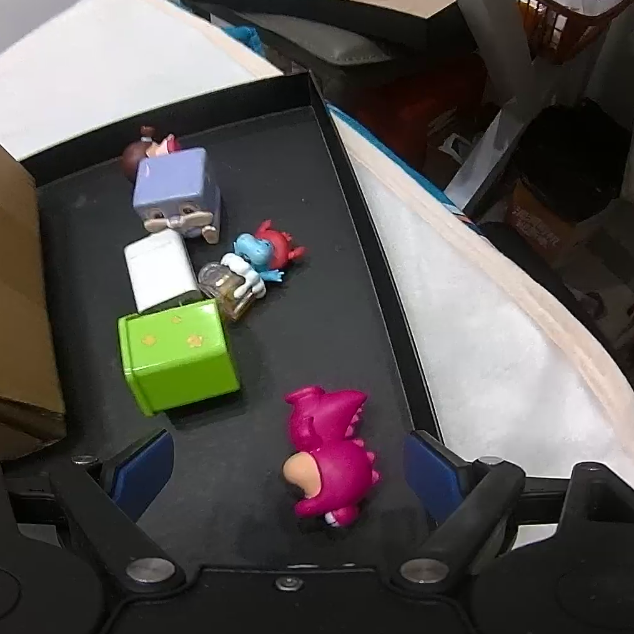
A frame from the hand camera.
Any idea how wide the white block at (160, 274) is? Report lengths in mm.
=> 37 mm
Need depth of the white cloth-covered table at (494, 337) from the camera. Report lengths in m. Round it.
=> 0.24 m
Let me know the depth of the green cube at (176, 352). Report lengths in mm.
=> 209 mm
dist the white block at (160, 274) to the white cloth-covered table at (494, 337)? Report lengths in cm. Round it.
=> 19 cm
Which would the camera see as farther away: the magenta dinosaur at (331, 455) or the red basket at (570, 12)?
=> the red basket
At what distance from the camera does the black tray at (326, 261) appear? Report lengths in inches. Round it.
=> 11 in
